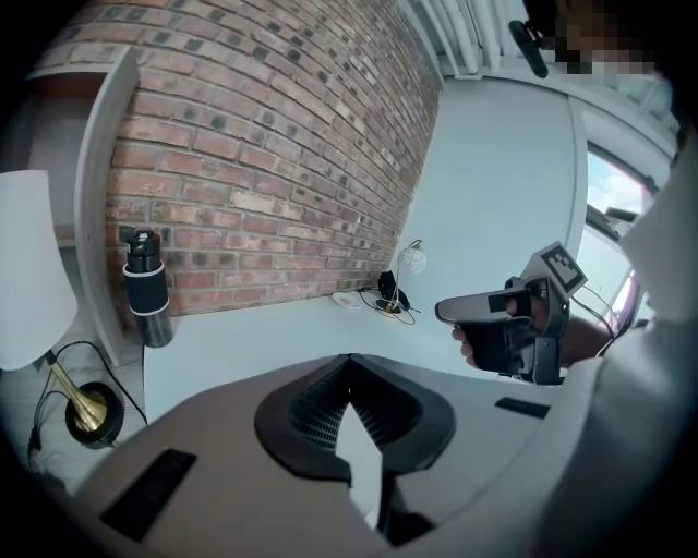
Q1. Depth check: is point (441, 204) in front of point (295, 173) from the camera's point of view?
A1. Nope.

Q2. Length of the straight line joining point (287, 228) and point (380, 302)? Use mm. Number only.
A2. 604

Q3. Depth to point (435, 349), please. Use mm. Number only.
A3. 647

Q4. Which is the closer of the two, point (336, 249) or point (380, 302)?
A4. point (336, 249)

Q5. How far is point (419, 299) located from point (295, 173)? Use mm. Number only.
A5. 1032

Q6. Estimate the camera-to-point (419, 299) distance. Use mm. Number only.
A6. 1088

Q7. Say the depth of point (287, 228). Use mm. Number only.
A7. 508

